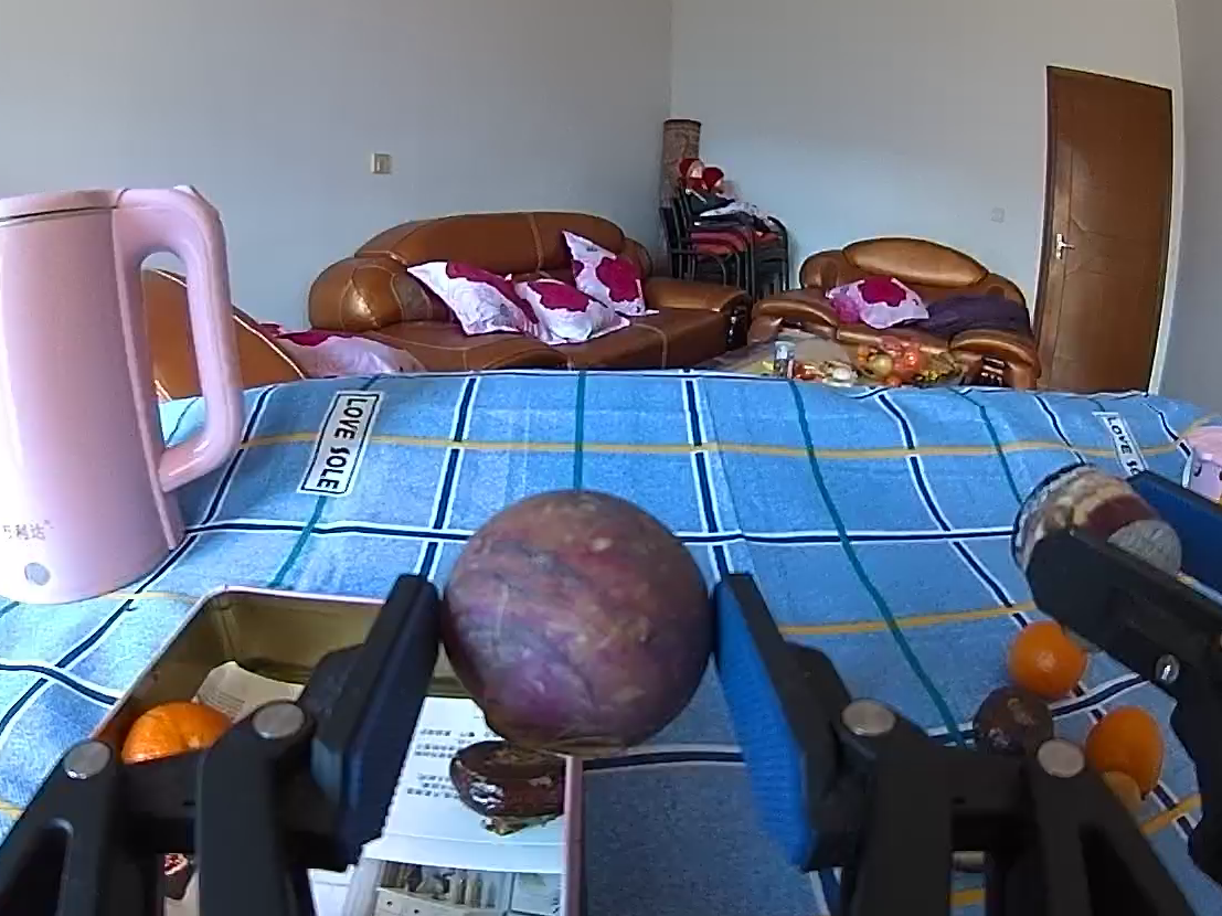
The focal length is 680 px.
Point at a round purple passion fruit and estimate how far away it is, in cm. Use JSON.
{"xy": [577, 636], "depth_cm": 10.0}
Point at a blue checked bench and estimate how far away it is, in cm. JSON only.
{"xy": [815, 481], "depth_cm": 40.9}
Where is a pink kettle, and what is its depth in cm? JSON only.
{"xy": [64, 393], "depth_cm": 27.2}
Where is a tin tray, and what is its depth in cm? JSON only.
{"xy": [241, 625], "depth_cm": 24.5}
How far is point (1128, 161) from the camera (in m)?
2.847
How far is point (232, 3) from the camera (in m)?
1.881
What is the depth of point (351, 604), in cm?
24.0
